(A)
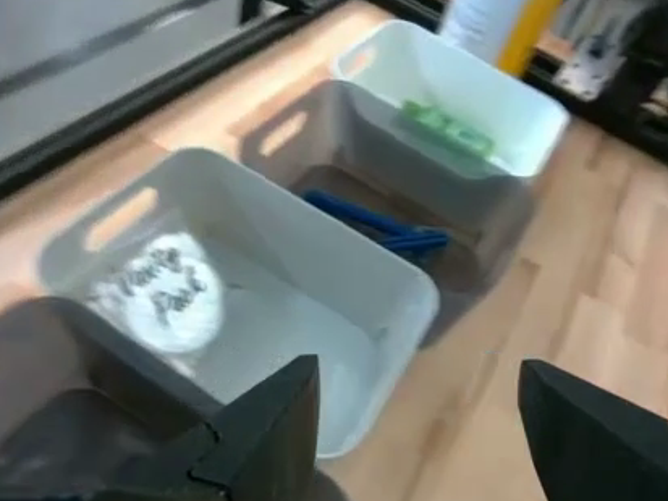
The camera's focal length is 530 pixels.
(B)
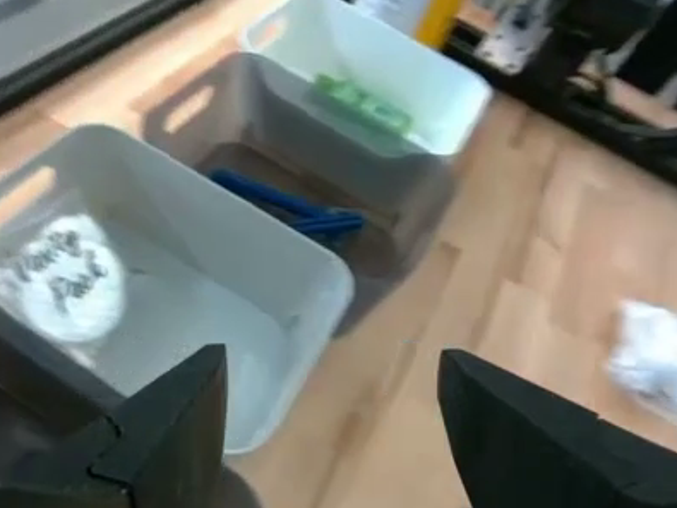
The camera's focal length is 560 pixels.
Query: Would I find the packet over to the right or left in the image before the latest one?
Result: left
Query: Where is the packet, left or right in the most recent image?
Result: left
